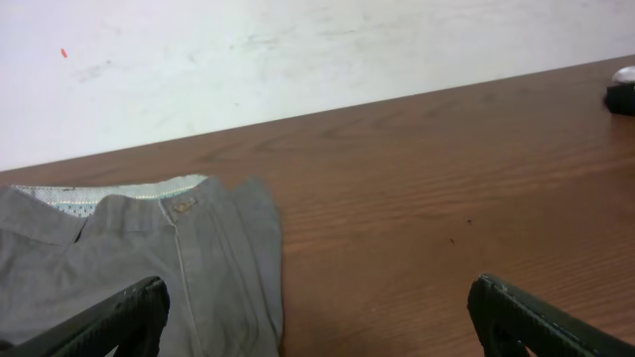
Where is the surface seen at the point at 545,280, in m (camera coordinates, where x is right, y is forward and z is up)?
(0.201, 0.285, -0.091)

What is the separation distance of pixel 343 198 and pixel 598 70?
0.72 metres

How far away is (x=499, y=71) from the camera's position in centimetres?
70.9

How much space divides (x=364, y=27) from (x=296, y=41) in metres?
0.13

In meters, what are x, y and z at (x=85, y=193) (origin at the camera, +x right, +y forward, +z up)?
(-0.251, 0.343, -0.016)

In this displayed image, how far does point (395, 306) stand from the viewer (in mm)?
274

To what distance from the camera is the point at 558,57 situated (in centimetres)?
73.1

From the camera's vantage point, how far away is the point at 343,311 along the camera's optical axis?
0.900ft

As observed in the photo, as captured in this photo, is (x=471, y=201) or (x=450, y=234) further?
(x=471, y=201)

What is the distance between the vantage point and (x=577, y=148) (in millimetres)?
458

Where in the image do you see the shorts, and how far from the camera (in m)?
(129, 259), 0.283 m

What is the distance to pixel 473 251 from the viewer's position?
12.54 inches

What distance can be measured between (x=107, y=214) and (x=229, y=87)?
0.33m

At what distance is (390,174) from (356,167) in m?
0.05

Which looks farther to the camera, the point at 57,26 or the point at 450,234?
the point at 57,26

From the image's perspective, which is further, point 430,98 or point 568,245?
point 430,98

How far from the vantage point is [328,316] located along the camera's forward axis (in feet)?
0.89

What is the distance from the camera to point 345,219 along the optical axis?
371 millimetres
